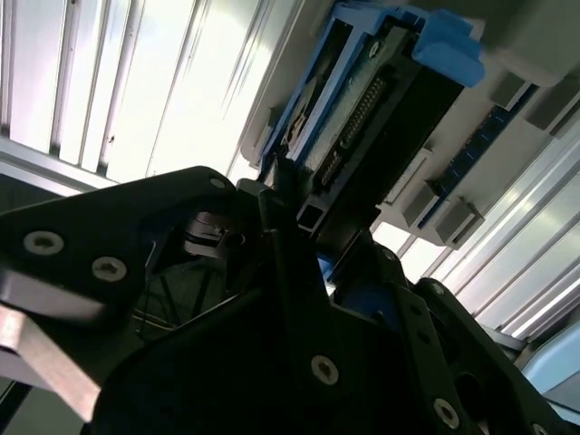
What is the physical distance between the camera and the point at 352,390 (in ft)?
0.207

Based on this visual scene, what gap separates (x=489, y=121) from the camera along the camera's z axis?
0.264 m

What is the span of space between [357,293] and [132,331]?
0.071 meters

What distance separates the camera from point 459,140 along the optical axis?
27.7cm

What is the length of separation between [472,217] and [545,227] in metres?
0.094

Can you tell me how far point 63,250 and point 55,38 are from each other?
26.4 cm

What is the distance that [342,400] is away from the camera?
6.0cm

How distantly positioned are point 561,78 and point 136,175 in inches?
11.83

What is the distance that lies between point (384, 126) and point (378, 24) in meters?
0.038

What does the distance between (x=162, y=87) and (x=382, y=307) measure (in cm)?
24.4

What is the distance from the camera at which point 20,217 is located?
0.225ft

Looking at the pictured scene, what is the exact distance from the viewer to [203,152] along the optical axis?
0.300 metres

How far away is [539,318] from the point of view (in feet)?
1.269

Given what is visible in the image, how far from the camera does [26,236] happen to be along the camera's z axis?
0.066 meters

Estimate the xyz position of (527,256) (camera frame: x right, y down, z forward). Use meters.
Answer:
(0.232, 0.039, 0.345)

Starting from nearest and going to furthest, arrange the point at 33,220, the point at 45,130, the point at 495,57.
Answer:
1. the point at 33,220
2. the point at 495,57
3. the point at 45,130

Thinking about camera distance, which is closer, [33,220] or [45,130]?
[33,220]

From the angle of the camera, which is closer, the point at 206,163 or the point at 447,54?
the point at 447,54

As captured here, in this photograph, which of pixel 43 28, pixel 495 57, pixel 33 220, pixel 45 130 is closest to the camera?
pixel 33 220

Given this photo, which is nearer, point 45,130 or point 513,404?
point 513,404

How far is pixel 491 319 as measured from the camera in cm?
39.0

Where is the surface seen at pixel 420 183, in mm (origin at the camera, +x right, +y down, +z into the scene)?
(108, -27, 296)

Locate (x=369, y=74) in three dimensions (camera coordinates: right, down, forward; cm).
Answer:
(2.4, -4.2, 10.7)
